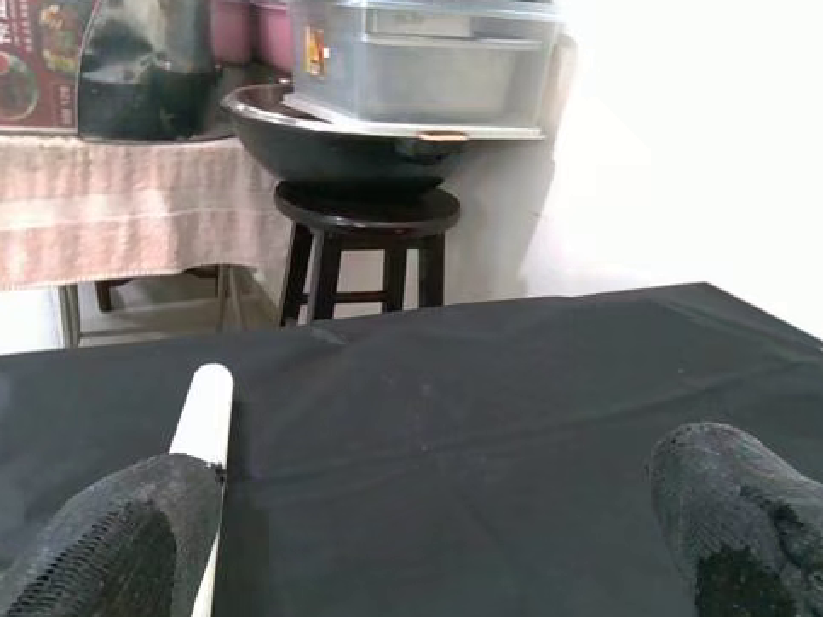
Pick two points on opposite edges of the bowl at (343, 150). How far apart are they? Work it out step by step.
Actual size ~ 28.2 cm
Edges: (228, 113), (440, 183)
Size in the image = sqrt((440 - 228)**2 + (183 - 113)**2) = 223 px
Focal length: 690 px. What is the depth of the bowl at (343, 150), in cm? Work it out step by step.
Distance from the camera = focal length * actual size / size in the image = 690 * 28.2 / 223 = 87.3 cm
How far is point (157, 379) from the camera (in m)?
0.467
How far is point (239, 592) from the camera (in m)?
0.326
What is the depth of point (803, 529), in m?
0.069
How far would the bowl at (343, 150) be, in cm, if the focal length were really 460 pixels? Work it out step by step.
Distance from the camera = focal length * actual size / size in the image = 460 * 28.2 / 223 = 58.2 cm
